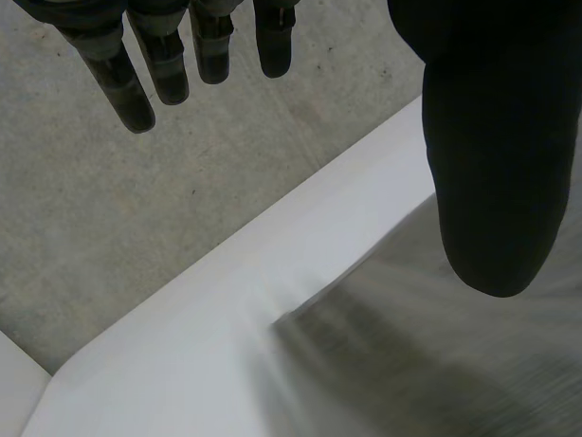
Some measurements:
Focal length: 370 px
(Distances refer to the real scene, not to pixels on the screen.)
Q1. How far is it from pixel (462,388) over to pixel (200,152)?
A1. approximately 54.1 cm

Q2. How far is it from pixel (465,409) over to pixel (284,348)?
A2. approximately 14.1 cm

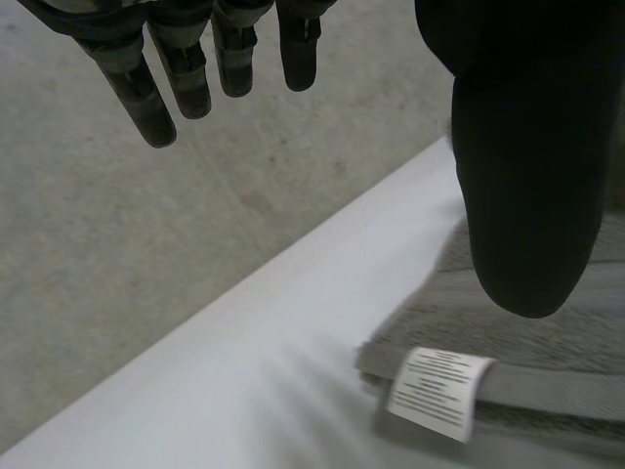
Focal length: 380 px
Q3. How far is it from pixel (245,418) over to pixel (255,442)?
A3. approximately 3.4 cm

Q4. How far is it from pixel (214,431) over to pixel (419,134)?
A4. approximately 71.6 cm

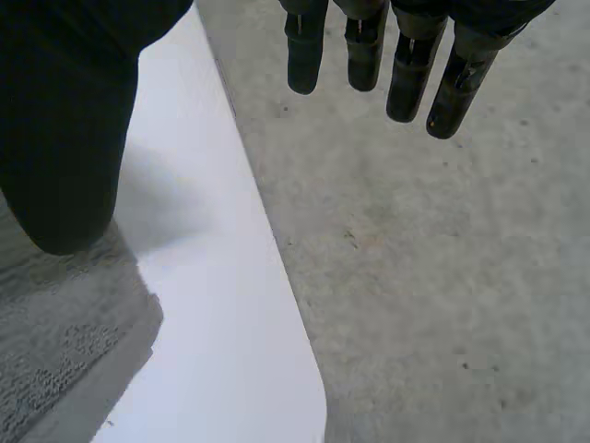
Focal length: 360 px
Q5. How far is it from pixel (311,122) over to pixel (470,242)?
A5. approximately 27.7 cm

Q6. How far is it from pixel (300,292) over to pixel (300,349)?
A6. approximately 8.5 cm

